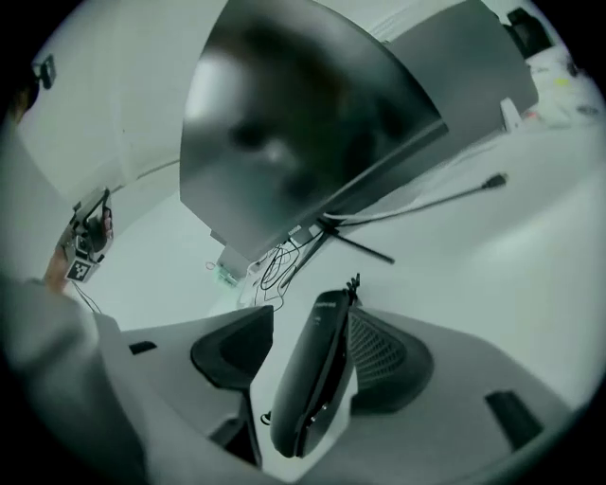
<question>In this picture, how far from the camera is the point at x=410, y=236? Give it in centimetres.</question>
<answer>The depth is 19.7cm.</answer>
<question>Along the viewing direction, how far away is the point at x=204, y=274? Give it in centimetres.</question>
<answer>Close to 121.8cm.</answer>
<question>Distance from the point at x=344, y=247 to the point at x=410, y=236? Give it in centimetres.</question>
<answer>That's roughly 14.4cm.</answer>
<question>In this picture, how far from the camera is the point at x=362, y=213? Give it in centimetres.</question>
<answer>Roughly 35.3cm from the viewpoint.</answer>
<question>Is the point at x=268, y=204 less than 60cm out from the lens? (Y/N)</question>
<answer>Y.</answer>
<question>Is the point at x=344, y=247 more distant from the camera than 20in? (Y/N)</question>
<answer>N.</answer>
